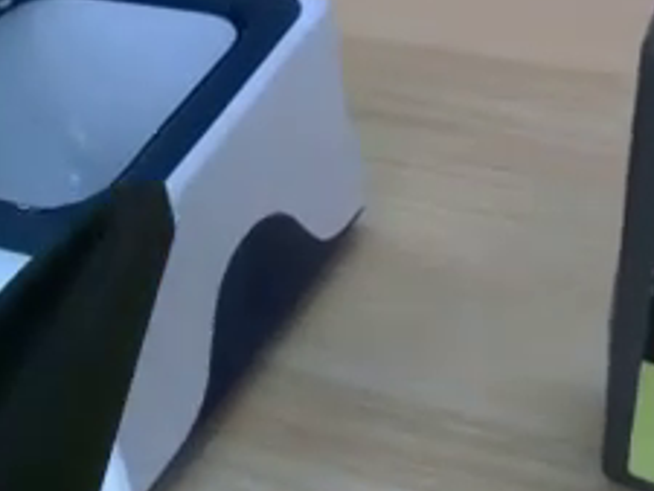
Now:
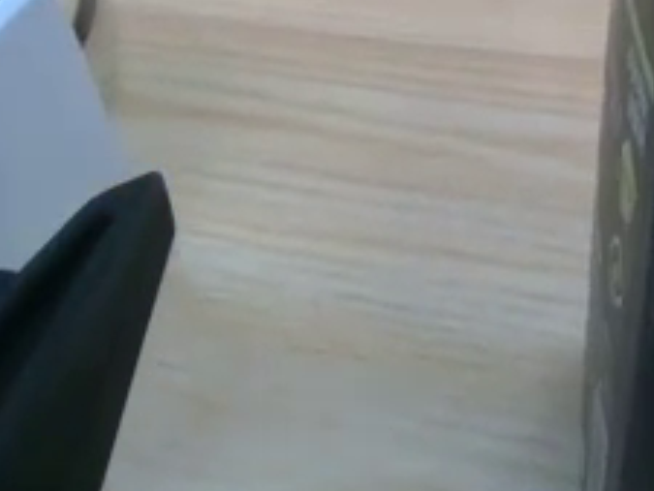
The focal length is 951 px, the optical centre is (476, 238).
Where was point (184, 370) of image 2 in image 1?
[391, 306]
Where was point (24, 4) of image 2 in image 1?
[312, 25]
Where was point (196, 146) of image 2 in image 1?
[379, 142]
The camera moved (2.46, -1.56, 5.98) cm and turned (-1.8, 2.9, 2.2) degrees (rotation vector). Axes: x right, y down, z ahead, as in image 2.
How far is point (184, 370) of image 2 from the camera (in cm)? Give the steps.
Match in image 1: (391, 306)
Lens distortion: small
Without the rotation = (391, 306) rotated by (1.8, -2.9, -2.2) degrees = (345, 280)
Shift in x = 345 - 184 = 161 px
Pixels from centre = 345 - 476 = -131 px
Depth = (focal length × move right - pixels from centre × move ahead) / shift = (951 × 2.46 - (-131) × 5.98) / 161 = (2339.46 - (-783.38)) / 161 = 3122.84 / 161 = 19.4 cm
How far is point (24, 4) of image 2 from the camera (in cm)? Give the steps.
Match in image 1: (312, 25)
Lens distortion: small
Without the rotation = (312, 25) rotated by (1.8, -2.9, -2.2) degrees = (252, -1)
Shift in x = 252 - 24 = 228 px
Pixels from centre = 252 - 476 = -224 px
Depth = (focal length × move right - pixels from centre × move ahead) / shift = (951 × 2.46 - (-224) × 5.98) / 228 = (2339.46 - (-1339.52)) / 228 = 3678.98 / 228 = 16.1 cm
